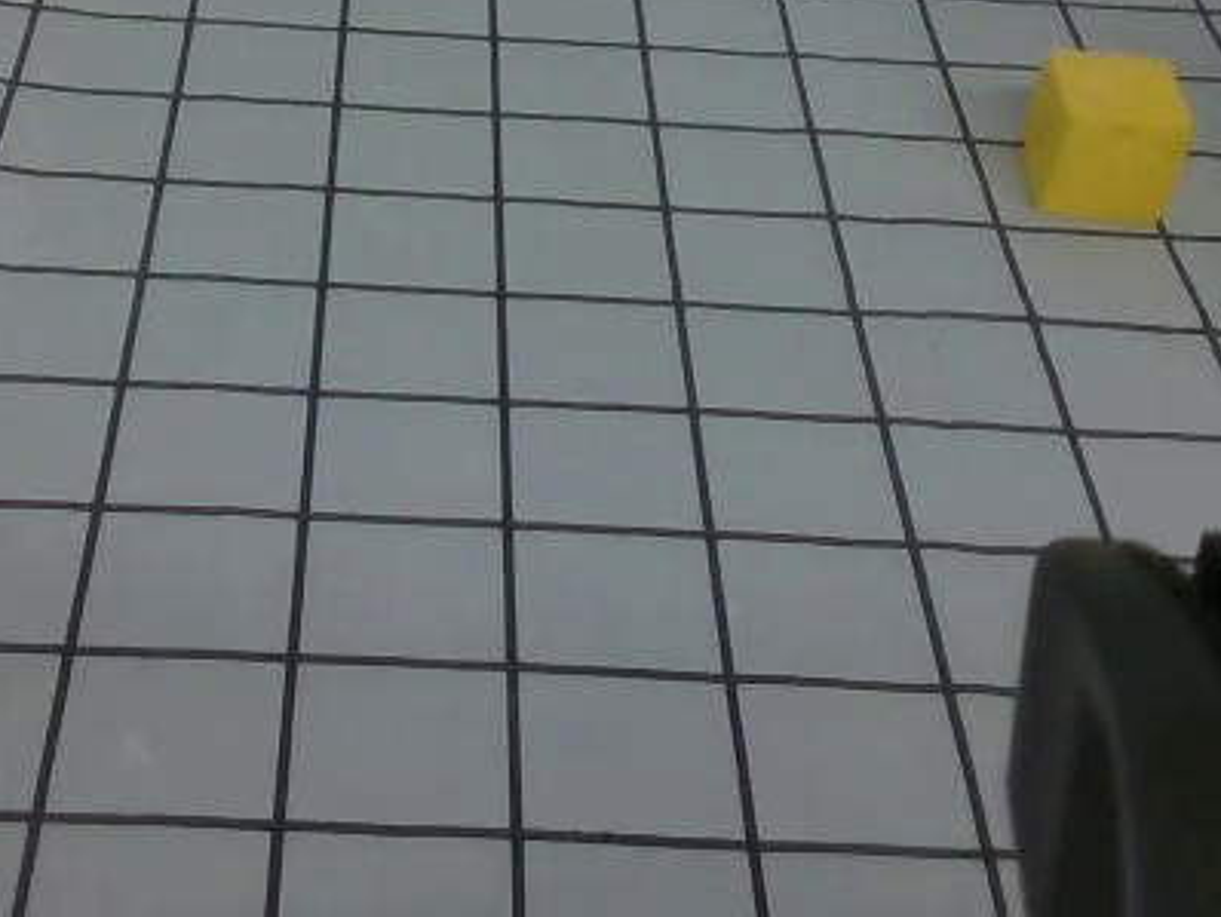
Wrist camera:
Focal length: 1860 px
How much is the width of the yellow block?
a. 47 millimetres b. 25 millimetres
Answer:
a. 47 millimetres
